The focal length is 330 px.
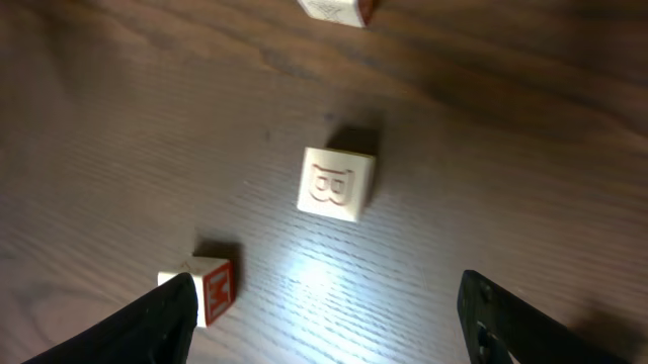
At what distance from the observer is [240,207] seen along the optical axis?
0.200m

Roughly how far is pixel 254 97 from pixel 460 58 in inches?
4.44

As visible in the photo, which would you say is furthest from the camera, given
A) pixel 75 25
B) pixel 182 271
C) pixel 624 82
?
pixel 75 25

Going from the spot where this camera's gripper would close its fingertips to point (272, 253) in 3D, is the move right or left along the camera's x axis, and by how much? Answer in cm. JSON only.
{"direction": "left", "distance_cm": 2.9}

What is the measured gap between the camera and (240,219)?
20.1 cm

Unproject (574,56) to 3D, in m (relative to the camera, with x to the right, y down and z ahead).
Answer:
(0.116, -0.057, 0.149)

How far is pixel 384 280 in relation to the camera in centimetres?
18.1

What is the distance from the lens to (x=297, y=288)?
0.195 m

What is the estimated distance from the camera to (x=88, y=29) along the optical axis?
0.220 metres

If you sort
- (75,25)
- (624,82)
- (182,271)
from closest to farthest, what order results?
(624,82), (182,271), (75,25)

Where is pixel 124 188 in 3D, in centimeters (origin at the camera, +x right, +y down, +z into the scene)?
(-13.4, 0.5, 22.2)

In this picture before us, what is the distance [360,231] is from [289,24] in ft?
0.403

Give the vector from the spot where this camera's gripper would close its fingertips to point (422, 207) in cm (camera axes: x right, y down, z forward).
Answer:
(5.4, -2.1, 7.7)

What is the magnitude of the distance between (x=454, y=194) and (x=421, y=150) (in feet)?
0.092

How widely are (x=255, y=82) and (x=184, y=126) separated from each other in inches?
2.15

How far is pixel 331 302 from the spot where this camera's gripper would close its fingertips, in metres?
0.102

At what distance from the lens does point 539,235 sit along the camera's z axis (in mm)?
159

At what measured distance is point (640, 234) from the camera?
148 millimetres

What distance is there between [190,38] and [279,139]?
86mm

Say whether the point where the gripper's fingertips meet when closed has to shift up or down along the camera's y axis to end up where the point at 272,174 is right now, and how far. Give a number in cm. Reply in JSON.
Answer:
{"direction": "up", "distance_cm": 3.8}

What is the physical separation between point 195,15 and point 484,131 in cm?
17.9

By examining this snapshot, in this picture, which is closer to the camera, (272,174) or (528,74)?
(528,74)

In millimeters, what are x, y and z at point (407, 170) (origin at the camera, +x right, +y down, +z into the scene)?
(45, -5, 173)

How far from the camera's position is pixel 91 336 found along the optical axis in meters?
0.061

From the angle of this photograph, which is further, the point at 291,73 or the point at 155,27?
the point at 155,27

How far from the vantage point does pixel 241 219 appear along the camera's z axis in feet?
0.657

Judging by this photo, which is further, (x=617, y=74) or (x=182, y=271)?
(x=182, y=271)
